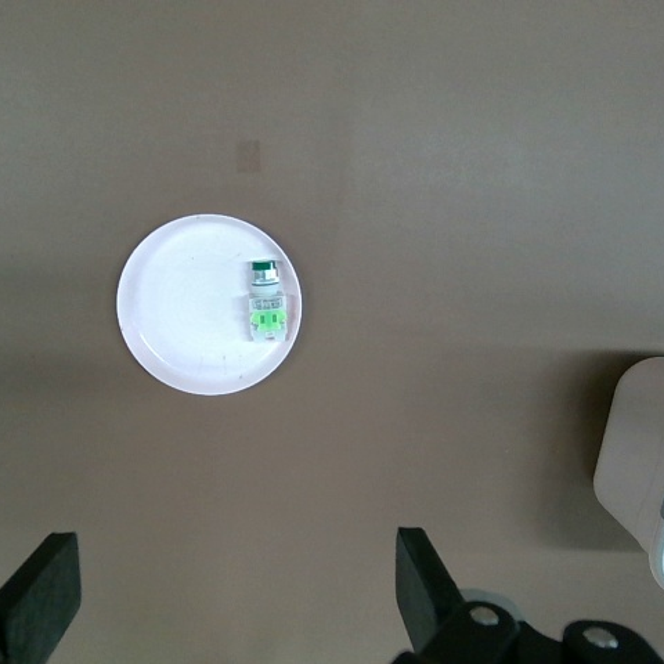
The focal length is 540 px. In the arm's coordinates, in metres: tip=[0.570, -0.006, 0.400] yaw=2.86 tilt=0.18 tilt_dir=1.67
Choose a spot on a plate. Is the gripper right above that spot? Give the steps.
Plate: pixel (183, 289)
Going straight down, the gripper lands at: (239, 301)
Error right in the picture ≈ -0.056 m
Error up in the picture ≈ 0.014 m
Picture right, in the arm's axes = (cos(yaw), sin(yaw)) = (cos(2.86), sin(2.86)) = (-0.961, 0.278)
Picture up, in the arm's axes = (-sin(yaw), cos(yaw)) = (-0.278, -0.961)
Move = error right * picture right + error up * picture up = -0.056 * (-0.961, 0.278) + 0.014 * (-0.278, -0.961) = (0.050, -0.029) m
Target = tip + move = (0.570, -0.006) + (0.050, -0.029) = (0.620, -0.035) m
Distance to move = sqrt(0.050^2 + (-0.029)^2) = 0.058 m
Lined up (within 0.02 m)? 0.058 >= 0.02, so no
